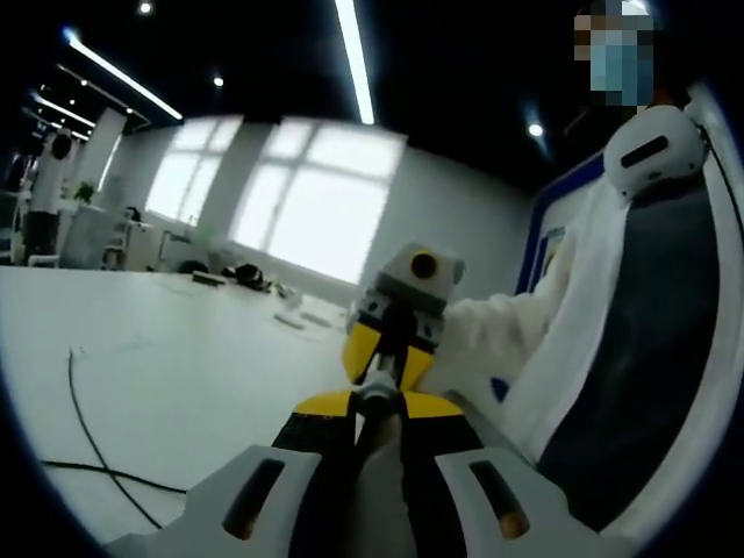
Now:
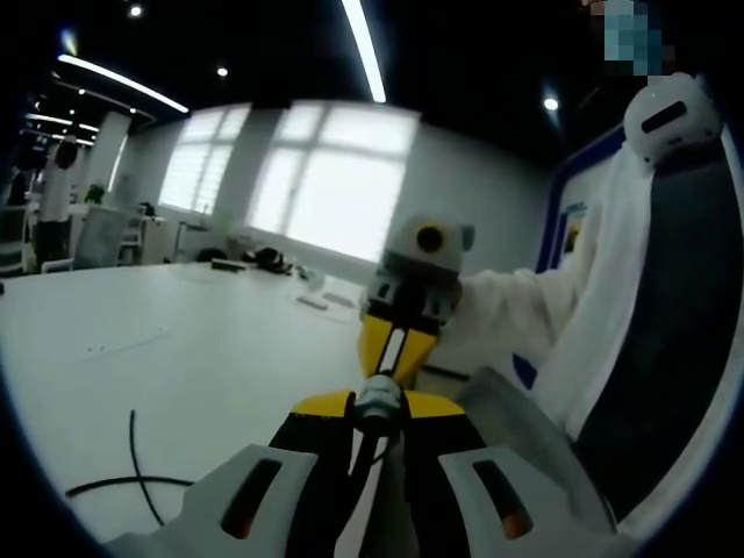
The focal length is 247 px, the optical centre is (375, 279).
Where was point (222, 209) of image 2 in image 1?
[207, 222]
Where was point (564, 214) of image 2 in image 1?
[544, 238]
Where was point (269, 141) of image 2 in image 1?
[257, 156]
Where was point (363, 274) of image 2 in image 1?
[342, 296]
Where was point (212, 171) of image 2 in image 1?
[199, 182]
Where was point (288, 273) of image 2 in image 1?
[267, 291]
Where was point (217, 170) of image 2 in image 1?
[205, 181]
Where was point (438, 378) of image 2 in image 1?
hidden
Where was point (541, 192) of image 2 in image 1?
[522, 216]
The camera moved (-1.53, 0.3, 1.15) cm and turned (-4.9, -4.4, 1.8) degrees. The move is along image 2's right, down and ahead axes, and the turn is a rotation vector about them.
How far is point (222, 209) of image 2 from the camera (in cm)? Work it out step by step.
Same point in image 1: (207, 222)
Lens distortion: too large to triangulate
Depth by eye ≈ 258.3 cm
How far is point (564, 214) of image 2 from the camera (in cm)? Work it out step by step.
Same point in image 1: (544, 238)
Lens distortion: too large to triangulate
Depth by eye ≈ 173.7 cm
